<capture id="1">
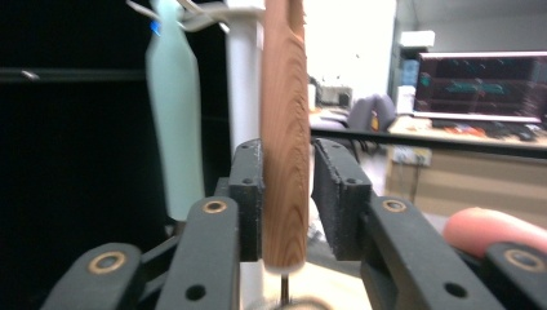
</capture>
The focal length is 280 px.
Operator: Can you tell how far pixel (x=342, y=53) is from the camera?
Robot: 4.63 m
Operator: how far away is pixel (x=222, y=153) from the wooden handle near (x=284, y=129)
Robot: 1.41 m
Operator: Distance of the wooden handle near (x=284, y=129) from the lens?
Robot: 0.10 m
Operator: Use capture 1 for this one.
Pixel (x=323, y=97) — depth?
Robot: 4.92 m
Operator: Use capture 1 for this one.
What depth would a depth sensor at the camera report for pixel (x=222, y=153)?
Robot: 1.48 m
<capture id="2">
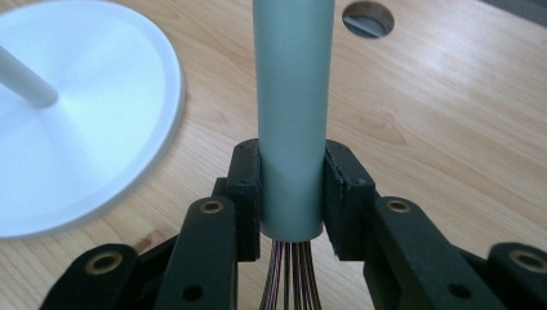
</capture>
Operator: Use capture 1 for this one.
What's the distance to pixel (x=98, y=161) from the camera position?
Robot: 1.12 m
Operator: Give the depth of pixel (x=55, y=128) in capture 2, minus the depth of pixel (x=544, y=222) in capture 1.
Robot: -1.03 m
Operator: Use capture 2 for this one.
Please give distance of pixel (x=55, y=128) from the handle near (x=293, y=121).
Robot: 0.21 m
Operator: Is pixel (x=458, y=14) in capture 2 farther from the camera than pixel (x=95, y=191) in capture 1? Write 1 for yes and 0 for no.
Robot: 0
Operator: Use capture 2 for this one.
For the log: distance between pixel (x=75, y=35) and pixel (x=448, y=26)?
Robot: 0.34 m
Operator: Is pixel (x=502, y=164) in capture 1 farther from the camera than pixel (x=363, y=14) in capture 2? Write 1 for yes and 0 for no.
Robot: 1
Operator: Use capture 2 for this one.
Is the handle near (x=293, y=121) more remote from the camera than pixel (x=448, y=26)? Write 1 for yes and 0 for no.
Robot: 0
